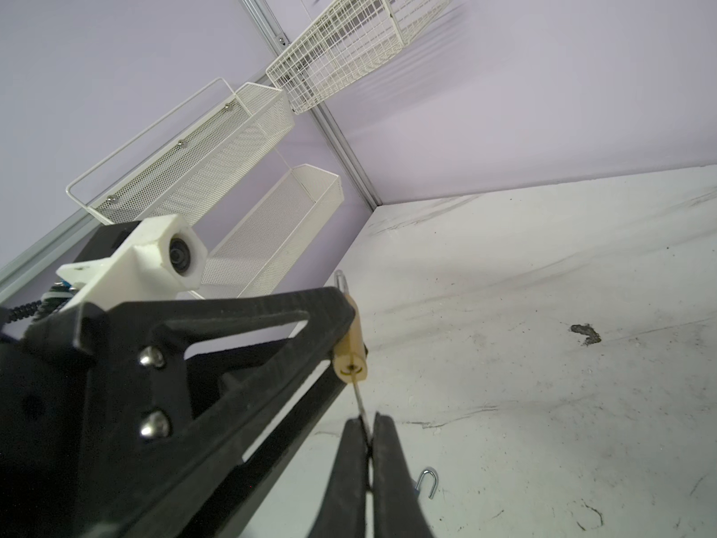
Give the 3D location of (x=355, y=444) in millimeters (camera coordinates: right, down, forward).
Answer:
(-1, 43, 81)

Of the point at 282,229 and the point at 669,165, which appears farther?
the point at 282,229

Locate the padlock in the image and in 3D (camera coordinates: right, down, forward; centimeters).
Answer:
[351,357], at (-0.2, 3.0, 11.0)

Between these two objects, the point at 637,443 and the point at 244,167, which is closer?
the point at 637,443

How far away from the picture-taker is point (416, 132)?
2.095ft

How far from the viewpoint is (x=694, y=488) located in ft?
0.767

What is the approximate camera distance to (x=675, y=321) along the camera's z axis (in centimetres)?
30.5

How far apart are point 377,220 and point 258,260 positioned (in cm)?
32.6

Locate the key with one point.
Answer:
[358, 395]

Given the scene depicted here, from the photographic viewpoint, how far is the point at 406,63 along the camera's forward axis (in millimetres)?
546

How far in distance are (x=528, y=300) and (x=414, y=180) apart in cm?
42.1

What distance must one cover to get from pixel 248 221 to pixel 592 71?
2.012 ft

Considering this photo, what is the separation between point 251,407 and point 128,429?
3.1cm

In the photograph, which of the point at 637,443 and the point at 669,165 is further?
the point at 669,165

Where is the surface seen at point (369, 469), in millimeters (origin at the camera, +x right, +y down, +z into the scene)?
(3, 47, 77)

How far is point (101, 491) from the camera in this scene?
7.4cm

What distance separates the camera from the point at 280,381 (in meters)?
0.094

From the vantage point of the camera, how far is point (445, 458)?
1.138 feet

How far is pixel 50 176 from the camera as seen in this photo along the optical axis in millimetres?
445
